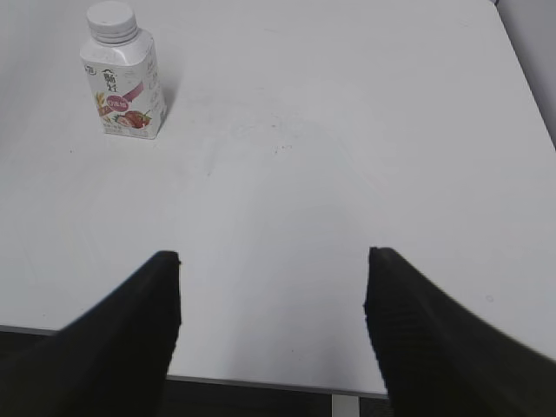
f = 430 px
Prompt: gripper right or left of the white cap located at <113, 23>?
A: right B: left
Response: A

Prompt: Considering only up and down in the image, which one takes the gripper toward the white cap located at <113, 23>?
A: up B: down
Response: A

Prompt: Toward which side of the photo does the bottle have to be moved to sit in line with the gripper?
A: left B: right
Response: B

Prompt: Does forward motion of 0.61 metres put the gripper's fingertips on the near side of the point level with the white cap located at <113, 23>?
A: No B: Yes
Response: A

Prompt: Moving forward 0.62 metres, would the gripper's fingertips go farther than the bottle?
A: Yes B: No
Response: A

